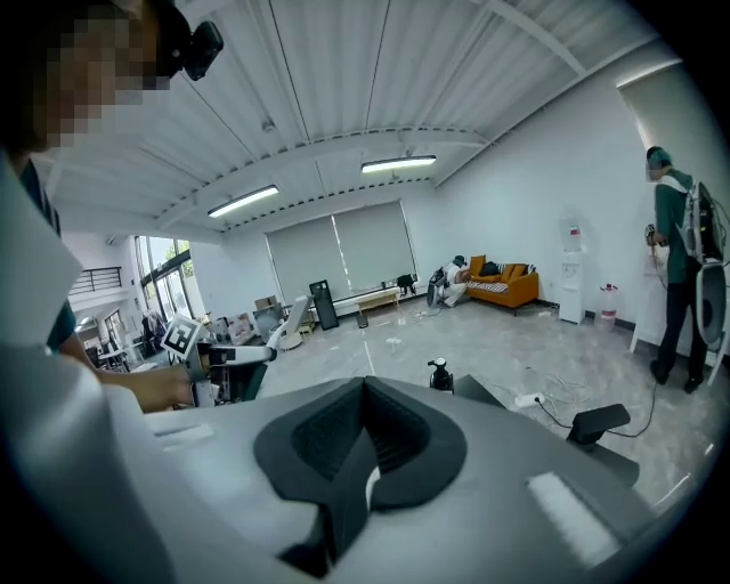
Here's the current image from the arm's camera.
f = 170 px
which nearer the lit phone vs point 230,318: no lit phone in view
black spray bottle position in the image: 439,373
